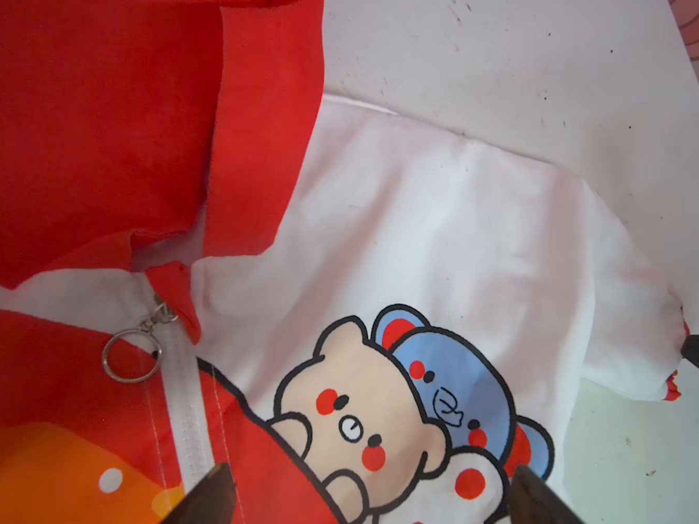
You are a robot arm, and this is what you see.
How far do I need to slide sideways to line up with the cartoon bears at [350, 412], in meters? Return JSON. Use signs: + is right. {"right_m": -0.007}
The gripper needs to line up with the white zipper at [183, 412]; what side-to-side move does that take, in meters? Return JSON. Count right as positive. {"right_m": -0.078}
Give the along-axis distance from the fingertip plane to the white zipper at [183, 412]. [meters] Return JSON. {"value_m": 0.049}
